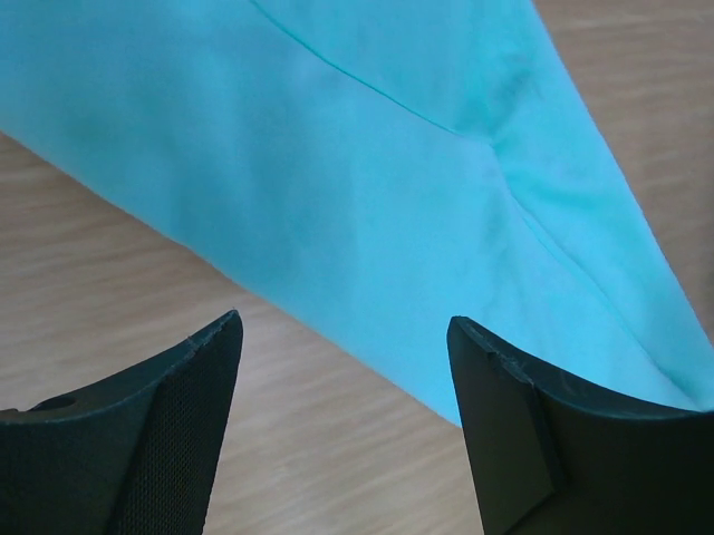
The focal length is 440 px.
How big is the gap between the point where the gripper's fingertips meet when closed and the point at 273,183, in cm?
8.4

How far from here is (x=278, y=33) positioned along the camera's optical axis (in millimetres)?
189

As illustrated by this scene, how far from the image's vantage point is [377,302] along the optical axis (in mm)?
234

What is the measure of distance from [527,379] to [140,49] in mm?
180

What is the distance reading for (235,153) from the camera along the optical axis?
7.53 inches

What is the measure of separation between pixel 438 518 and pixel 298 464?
0.121 meters

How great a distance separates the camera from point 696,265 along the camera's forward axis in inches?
13.98

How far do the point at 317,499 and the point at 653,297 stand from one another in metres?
0.285

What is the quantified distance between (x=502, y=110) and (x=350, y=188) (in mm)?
102

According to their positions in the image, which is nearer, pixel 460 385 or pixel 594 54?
pixel 460 385

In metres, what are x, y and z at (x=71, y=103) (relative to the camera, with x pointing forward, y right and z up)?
(0.164, -0.108, 0.063)

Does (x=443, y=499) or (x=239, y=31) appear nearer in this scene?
(x=239, y=31)

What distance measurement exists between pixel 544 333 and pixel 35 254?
286 mm

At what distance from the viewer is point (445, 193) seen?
236 mm

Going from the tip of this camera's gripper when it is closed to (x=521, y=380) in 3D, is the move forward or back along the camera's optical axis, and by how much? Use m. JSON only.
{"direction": "back", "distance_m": 0.060}

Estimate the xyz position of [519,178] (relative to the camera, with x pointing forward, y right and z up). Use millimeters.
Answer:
(256, 95, 54)

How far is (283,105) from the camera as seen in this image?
196 mm

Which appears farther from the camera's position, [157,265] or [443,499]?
[443,499]

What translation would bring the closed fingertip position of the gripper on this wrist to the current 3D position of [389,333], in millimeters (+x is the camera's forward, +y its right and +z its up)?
(93, 21, -17)

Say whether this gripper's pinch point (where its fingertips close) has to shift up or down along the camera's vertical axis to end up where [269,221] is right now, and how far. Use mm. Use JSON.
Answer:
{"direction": "up", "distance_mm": 40}

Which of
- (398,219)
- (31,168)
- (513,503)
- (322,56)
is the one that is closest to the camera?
(513,503)

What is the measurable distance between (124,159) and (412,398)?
19.9cm

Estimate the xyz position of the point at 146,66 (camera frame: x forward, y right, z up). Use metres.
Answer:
(0.171, -0.084, 0.081)

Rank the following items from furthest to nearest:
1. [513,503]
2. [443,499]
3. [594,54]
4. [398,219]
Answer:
[443,499]
[594,54]
[398,219]
[513,503]

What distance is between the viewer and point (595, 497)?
6.5 centimetres

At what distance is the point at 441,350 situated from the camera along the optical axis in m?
0.259

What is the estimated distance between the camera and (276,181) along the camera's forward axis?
19.9 centimetres
